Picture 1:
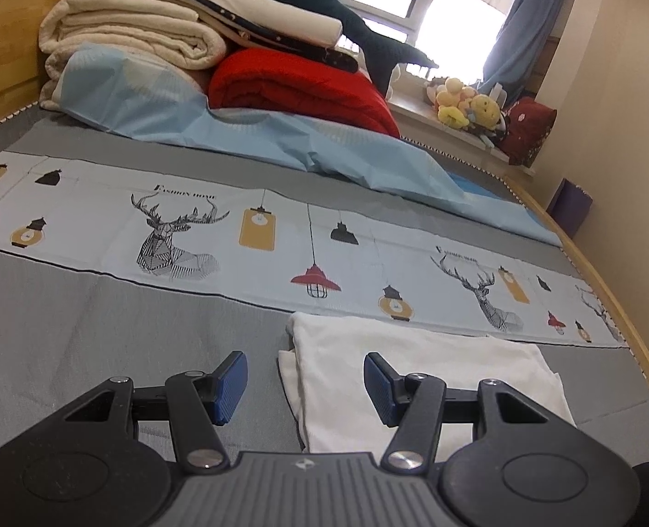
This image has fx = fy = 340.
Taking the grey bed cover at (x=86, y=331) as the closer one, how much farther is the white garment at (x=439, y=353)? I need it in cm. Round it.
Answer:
16 centimeters
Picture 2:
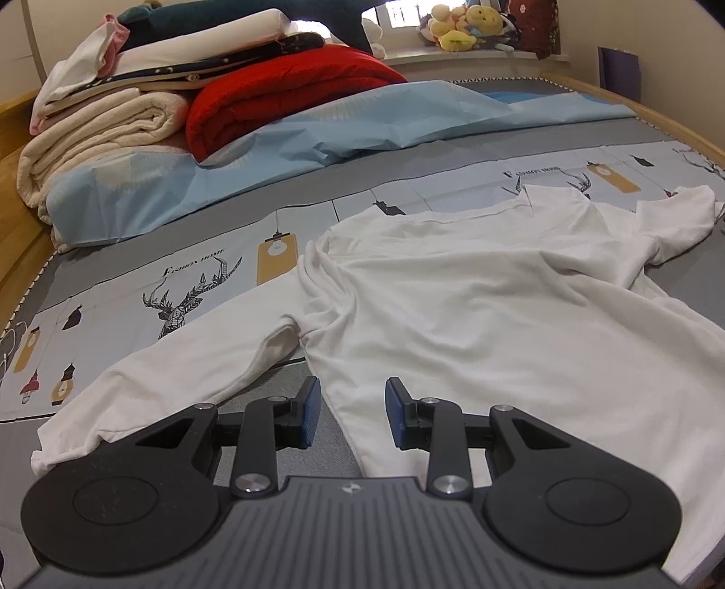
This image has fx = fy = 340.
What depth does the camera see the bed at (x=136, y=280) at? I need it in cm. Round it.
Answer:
53 centimeters
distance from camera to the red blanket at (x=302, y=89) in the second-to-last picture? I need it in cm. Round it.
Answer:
82 centimeters
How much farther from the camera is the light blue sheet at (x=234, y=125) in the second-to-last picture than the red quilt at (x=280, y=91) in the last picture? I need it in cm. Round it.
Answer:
20 centimeters
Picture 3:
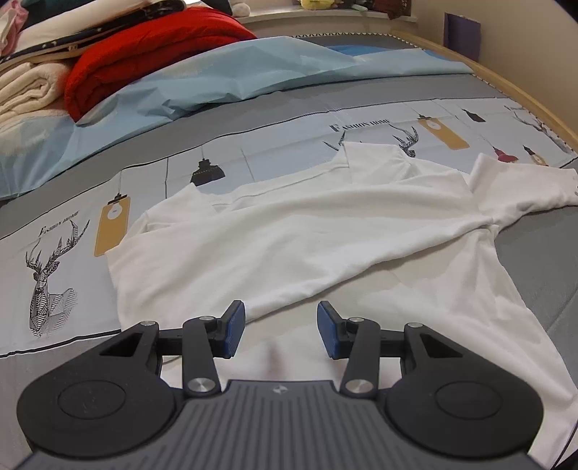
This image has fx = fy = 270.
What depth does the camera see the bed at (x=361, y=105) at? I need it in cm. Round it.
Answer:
51 centimeters
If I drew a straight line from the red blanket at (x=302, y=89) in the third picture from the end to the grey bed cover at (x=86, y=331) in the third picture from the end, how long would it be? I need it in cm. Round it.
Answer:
77 centimeters
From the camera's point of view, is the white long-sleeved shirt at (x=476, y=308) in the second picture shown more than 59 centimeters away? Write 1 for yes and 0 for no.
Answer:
0
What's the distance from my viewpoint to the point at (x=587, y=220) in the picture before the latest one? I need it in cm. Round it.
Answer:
37 centimeters
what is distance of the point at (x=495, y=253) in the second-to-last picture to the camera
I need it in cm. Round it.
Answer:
35 centimeters
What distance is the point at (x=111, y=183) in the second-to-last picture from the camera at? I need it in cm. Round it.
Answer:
62 centimeters
